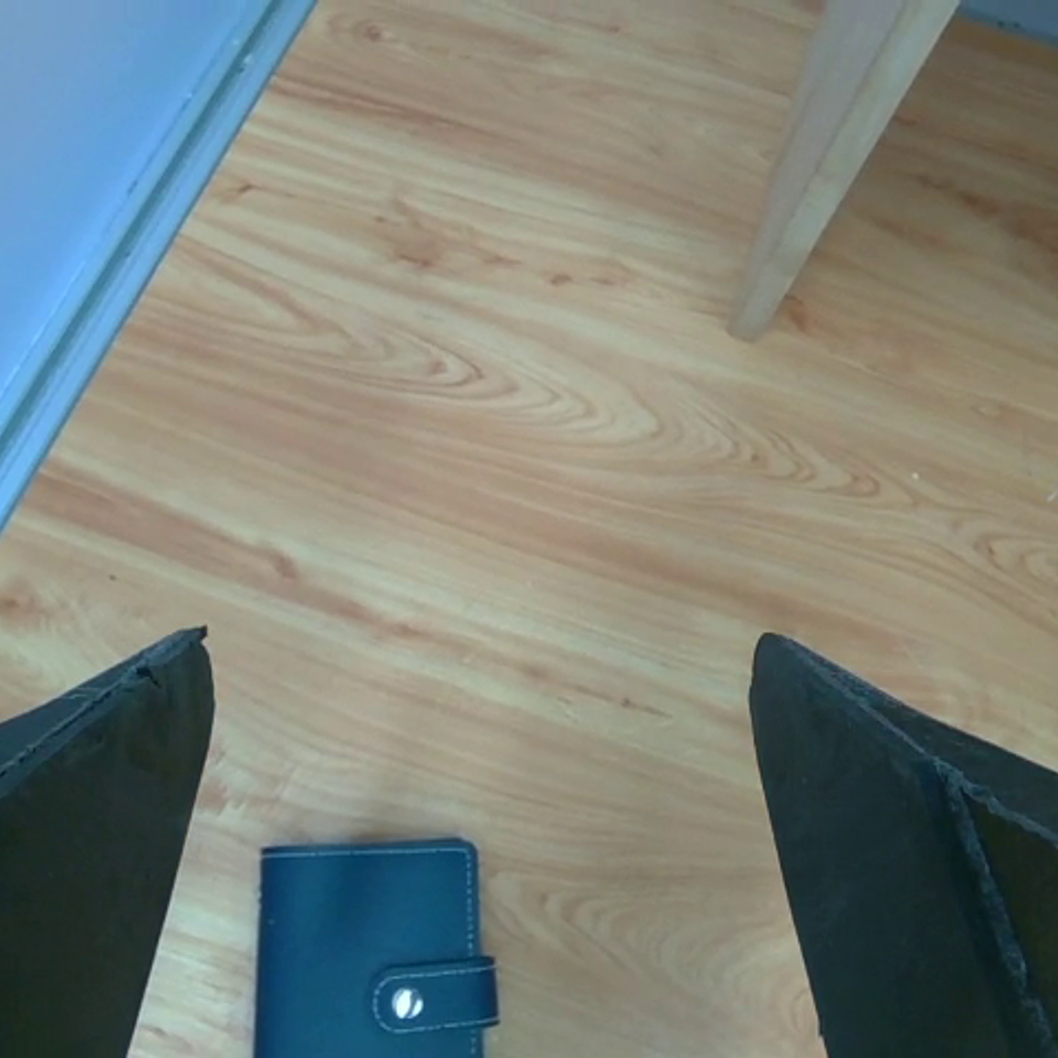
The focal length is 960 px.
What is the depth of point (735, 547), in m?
0.410
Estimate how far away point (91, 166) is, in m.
0.449
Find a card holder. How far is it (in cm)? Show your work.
Location: (378, 975)
Opposite edges: (258, 948), (479, 948)
Size in the image = 479 − 258 = 221 px
Actual size ≈ 7.5 cm
Depth = focal length × actual size / size in the image = 960 × 7.5 / 221 = 32.6 cm
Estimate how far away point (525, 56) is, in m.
0.509
